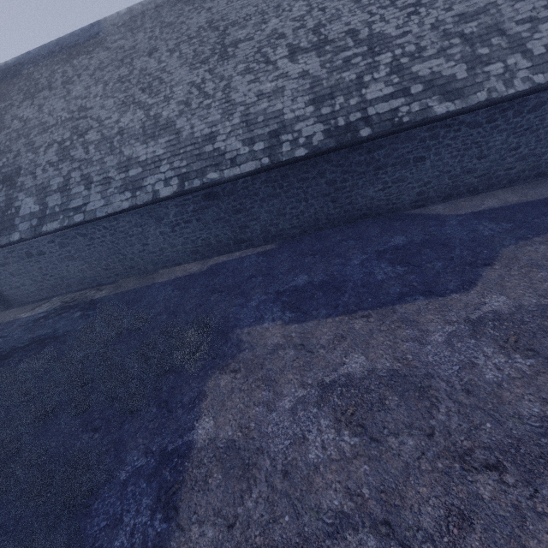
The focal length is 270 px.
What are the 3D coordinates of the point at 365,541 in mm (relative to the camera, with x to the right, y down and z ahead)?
(1188, 3485, 3568)

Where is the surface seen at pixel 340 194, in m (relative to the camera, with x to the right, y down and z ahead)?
(2.32, -2.76, 9.56)

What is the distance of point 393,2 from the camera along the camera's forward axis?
906 centimetres

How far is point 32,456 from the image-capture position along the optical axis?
18.8 feet

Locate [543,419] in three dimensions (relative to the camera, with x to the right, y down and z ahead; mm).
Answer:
(3985, 2148, 4055)

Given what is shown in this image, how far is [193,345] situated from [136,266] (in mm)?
6393

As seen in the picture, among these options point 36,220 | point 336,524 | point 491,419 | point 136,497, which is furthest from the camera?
point 36,220

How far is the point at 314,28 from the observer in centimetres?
952

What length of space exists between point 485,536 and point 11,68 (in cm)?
2160

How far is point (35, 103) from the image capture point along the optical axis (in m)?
11.9

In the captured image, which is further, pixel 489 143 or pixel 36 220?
pixel 36 220

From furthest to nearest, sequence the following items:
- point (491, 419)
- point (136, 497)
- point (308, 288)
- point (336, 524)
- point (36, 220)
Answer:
point (36, 220), point (308, 288), point (136, 497), point (491, 419), point (336, 524)

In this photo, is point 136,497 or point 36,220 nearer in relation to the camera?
point 136,497

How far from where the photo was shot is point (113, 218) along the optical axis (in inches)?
408

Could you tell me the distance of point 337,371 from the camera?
5.61 metres

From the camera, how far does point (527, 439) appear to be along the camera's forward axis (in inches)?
154

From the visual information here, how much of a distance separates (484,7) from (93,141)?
1398 centimetres

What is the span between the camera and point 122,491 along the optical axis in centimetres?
491

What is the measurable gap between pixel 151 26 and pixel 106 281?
35.5 feet

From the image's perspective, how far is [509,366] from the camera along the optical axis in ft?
15.6

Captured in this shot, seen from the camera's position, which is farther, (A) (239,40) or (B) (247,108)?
(A) (239,40)

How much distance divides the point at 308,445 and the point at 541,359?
4267 mm

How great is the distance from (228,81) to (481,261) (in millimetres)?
9950
